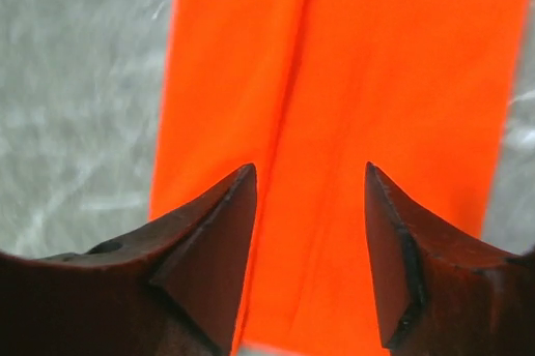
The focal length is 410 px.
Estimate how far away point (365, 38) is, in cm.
27.6
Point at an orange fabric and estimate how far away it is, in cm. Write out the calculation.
Pixel: (350, 9)
Edge pixels: (164, 90), (501, 129)
Span in pixels = √((501 − 164)² + (129 − 90)²) = 339 px
Real span ≈ 24.3 cm
Depth = focal length × real span / span in pixels = 410 × 24.3 / 339 = 29.4 cm
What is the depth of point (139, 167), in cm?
32.6
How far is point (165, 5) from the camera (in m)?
0.308
